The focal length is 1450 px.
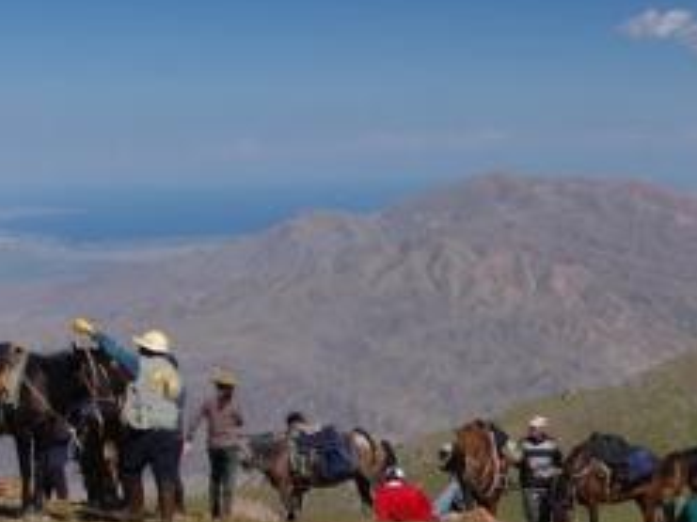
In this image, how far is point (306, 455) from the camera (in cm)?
3300

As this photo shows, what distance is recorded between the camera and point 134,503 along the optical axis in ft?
83.4

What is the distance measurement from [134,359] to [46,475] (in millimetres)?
2593

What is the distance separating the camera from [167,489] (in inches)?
955

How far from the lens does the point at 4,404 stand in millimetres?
24534

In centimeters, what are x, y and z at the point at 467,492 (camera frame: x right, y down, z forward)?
(266, 514, 3207)

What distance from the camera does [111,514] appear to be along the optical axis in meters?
25.5

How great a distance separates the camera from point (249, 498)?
3484cm

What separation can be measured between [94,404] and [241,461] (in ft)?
21.7

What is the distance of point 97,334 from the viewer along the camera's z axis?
24.0m

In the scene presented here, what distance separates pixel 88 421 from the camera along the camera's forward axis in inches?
984

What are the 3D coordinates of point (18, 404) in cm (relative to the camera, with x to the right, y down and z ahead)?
(-531, 235, 2444)

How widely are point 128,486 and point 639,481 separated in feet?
33.3

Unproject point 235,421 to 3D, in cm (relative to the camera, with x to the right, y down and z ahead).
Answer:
(-212, 311, 2844)

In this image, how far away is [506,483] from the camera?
3281 cm
